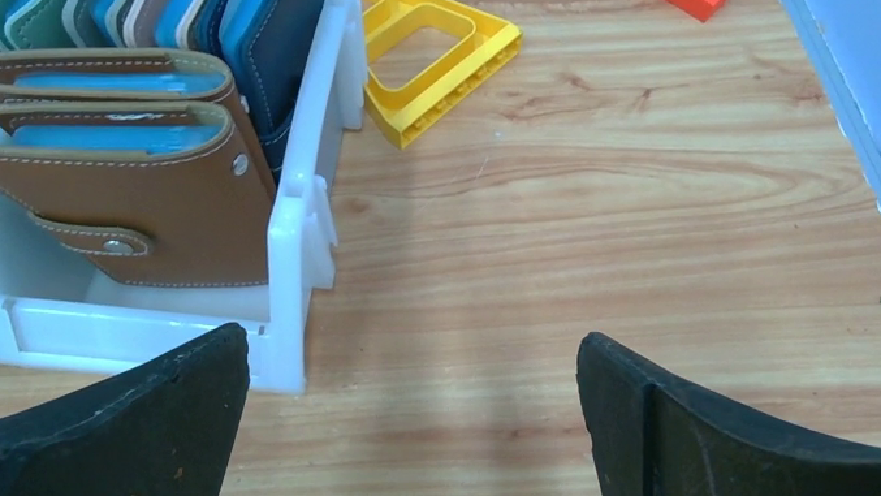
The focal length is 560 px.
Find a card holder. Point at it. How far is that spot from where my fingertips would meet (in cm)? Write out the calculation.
Where the fingertips would meet: pixel (411, 339), depth ≈ 14.9 cm
Card holder: pixel (128, 176), depth ≈ 16.7 cm
Forward = object depth - fingertip depth = 16.7 - 14.9 = 1.8 cm
Right of the fingertips ≈ -8.6 cm
Down from the fingertips ≈ -4.7 cm
Straight-line distance = √(forward² + right² + down²) = √(1.8² + (-8.6)² + (-4.7)²) = 10.0 cm
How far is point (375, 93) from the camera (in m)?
0.28
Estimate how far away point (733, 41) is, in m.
0.32
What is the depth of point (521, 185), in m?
0.28
